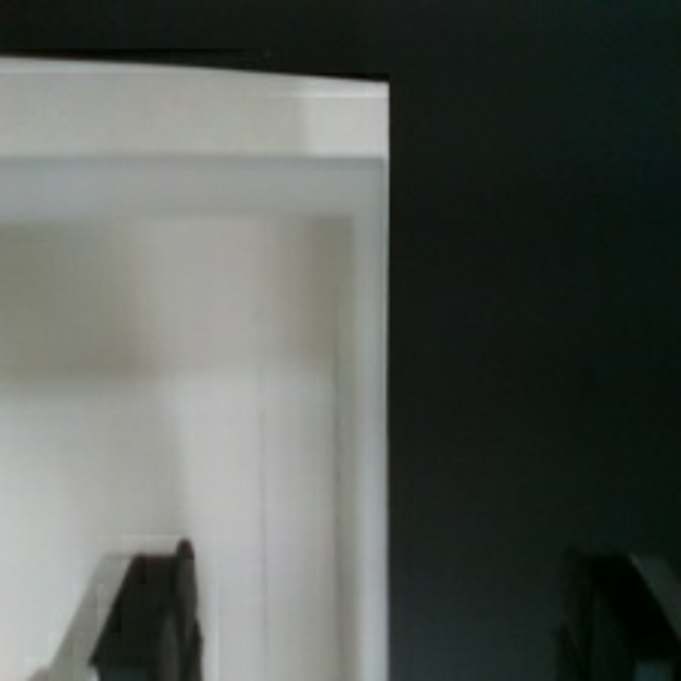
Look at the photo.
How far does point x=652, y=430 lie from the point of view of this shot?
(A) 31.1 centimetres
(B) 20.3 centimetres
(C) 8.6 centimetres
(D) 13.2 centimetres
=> B
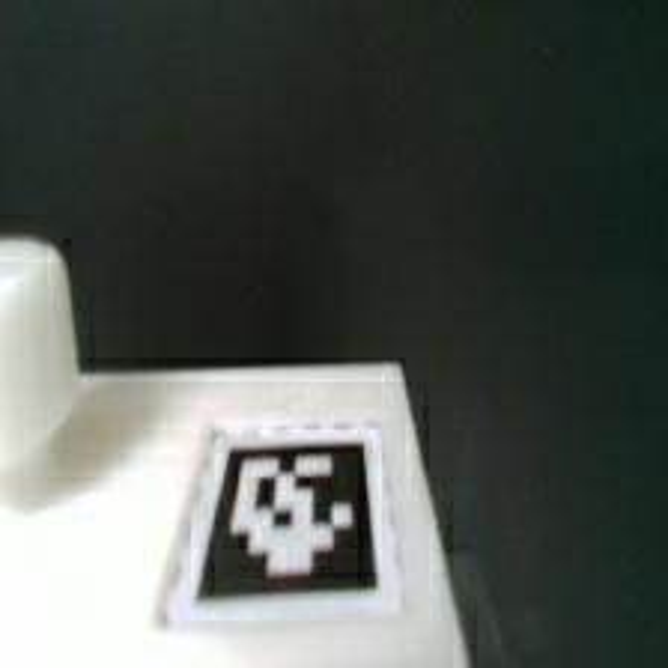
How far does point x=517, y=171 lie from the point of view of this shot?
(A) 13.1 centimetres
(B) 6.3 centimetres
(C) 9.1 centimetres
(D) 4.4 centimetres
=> A
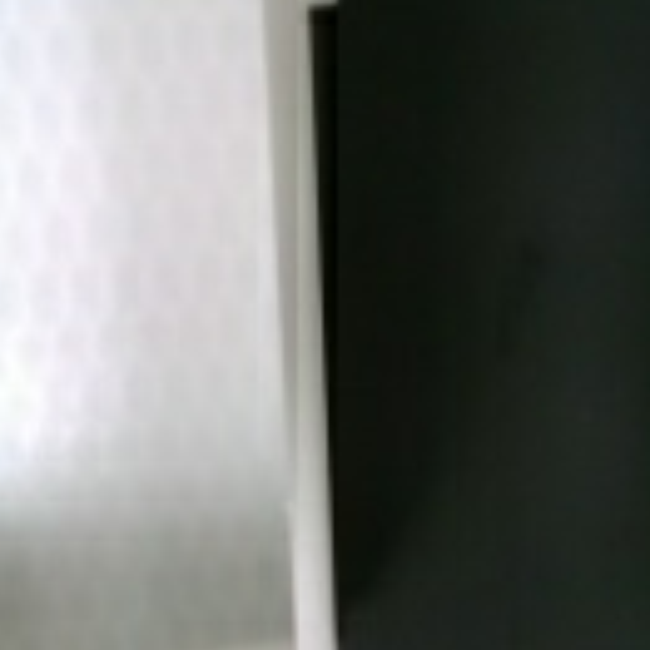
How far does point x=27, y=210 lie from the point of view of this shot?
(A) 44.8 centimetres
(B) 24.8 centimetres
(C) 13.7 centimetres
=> C
